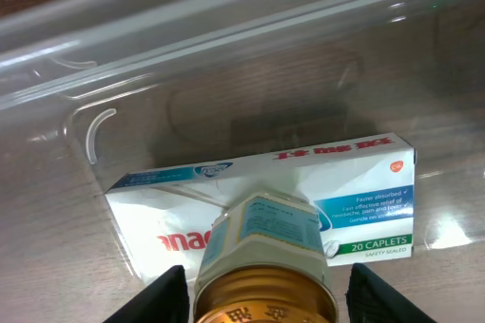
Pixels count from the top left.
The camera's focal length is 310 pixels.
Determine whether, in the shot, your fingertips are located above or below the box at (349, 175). Below.
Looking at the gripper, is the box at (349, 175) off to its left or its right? Right.
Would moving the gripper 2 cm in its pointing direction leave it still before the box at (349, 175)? Yes.
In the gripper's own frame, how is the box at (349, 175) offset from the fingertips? 3.0 cm right / 2.1 cm up / 3.2 cm forward.
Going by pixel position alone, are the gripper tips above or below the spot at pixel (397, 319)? Above.
